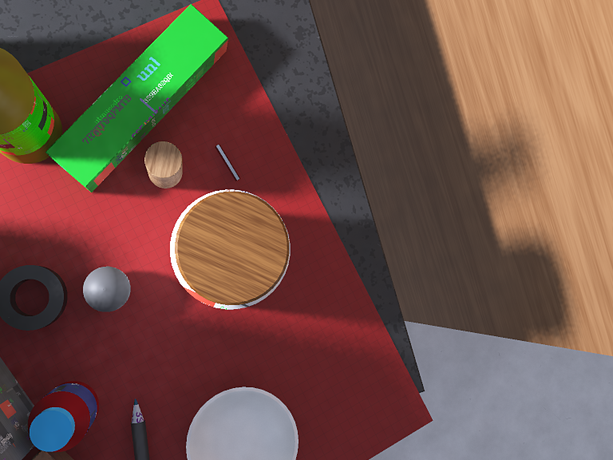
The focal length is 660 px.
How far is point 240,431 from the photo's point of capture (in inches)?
23.62

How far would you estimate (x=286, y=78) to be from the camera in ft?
2.10

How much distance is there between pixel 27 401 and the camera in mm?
563

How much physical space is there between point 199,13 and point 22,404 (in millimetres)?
371

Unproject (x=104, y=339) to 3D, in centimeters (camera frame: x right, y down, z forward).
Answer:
(-18.1, 9.9, 58.8)

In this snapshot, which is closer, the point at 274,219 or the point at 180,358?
the point at 274,219

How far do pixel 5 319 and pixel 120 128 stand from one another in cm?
19.0

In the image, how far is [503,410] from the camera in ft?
4.76

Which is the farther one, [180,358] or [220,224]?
[180,358]

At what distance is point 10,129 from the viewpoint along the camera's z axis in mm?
475

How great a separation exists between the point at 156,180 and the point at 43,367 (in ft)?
0.64

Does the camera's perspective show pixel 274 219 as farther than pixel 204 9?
No

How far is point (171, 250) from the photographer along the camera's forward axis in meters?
0.48

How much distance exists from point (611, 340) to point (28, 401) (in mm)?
527

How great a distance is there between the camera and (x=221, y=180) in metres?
0.62

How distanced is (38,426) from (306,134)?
0.35 metres

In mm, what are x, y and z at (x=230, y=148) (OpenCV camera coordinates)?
(-73, -77, 623)

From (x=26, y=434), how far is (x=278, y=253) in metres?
0.25

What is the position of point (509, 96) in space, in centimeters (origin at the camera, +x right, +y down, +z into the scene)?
(20.4, -13.5, 66.1)

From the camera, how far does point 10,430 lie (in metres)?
0.49

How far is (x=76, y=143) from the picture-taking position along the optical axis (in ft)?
1.84
